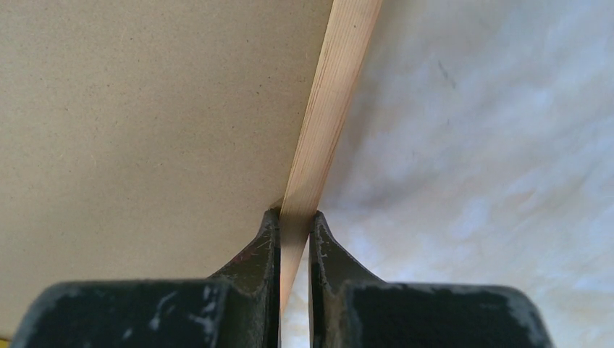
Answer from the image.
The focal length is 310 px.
Estimate how far from the lens the spot at 54,43 is. 5 in.
Estimate how far from the lens the spot at 244,279 is. 3 in.
Estimate how far from the lens the spot at 337,195 is. 6 in.
Estimate how far from the lens the spot at 582,328 is. 7 in.
Estimate how far from the lens the spot at 593,80 is. 5 in.
Estimate how far from the lens the spot at 360,248 is. 7 in.
depth of the spot at 297,80 5 in.
